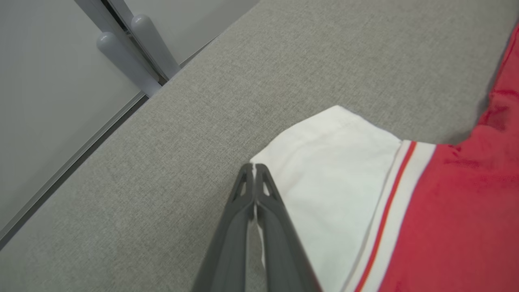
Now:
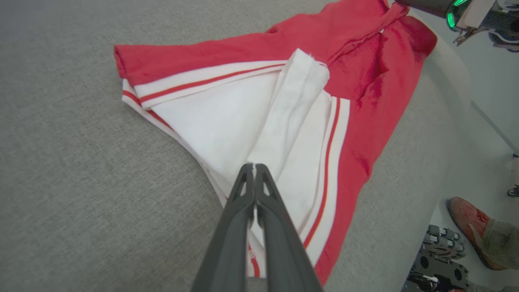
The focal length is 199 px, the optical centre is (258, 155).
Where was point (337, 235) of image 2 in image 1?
out of view
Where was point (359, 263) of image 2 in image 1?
out of view
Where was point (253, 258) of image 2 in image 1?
out of view
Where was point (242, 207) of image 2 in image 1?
on the gripper
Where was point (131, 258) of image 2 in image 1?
out of view
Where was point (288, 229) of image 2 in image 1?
on the gripper
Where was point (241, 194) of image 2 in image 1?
on the gripper
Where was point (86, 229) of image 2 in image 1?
out of view
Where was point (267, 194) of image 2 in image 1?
on the gripper
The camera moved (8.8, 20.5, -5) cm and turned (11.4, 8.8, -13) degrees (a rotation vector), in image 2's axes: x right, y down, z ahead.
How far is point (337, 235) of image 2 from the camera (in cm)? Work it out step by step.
Match in image 1: out of view, so can't triangulate
Depth ≈ 14.6 cm
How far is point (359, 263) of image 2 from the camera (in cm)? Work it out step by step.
Match in image 1: out of view, so can't triangulate
Depth ≈ 15.5 cm
